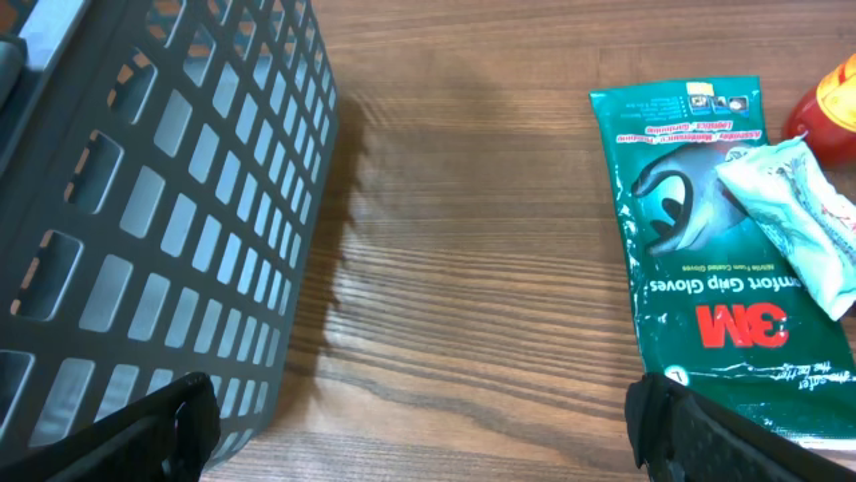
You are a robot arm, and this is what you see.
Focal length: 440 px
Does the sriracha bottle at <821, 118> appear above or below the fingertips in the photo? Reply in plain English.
The sriracha bottle at <821, 118> appears above the fingertips in the photo.

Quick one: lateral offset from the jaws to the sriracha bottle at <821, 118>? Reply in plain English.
The sideways correction needed to align the end effector with the sriracha bottle at <821, 118> is 29.4 cm to the right.

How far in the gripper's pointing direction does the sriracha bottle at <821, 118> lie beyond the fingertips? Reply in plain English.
For the fingertips to be even with the sriracha bottle at <821, 118>, the arm must advance 26.0 cm.

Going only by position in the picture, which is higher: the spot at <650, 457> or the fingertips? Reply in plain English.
In the picture, the fingertips appear higher than the spot at <650, 457>.

